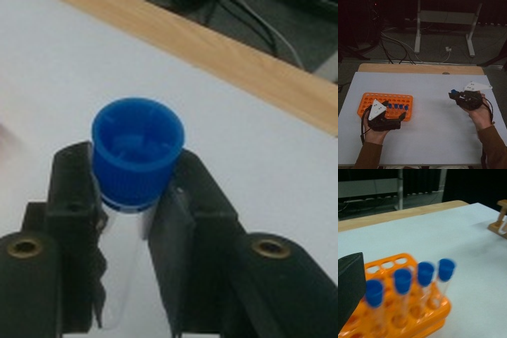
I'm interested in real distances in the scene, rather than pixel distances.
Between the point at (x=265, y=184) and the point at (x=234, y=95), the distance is 10.0 cm.
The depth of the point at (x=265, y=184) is 33.1 cm.
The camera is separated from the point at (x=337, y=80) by 149.9 cm.
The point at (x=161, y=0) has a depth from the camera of 159.9 cm.
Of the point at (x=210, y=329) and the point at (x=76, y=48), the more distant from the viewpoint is the point at (x=76, y=48).
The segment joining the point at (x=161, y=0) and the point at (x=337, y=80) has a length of 65.1 cm.
